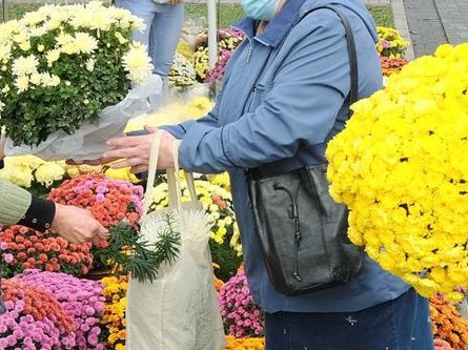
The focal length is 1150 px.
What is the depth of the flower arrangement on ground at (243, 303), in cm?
501.2
